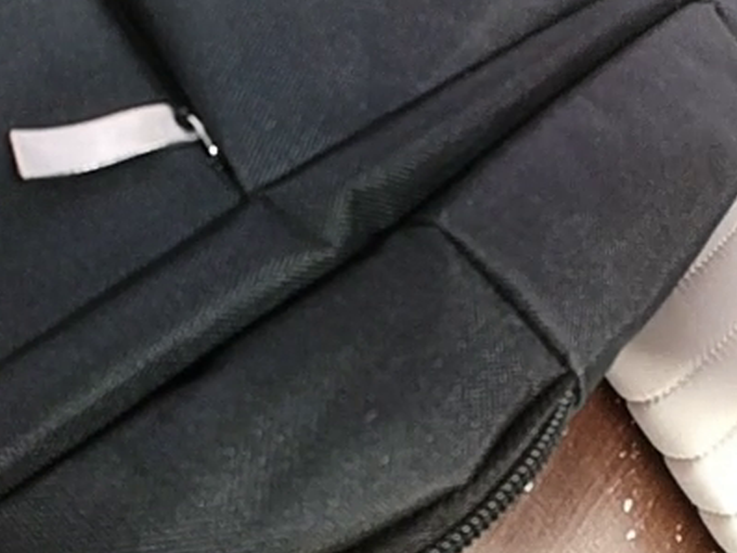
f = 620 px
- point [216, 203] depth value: 7.9 cm
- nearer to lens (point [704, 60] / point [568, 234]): point [568, 234]
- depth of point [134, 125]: 7.9 cm
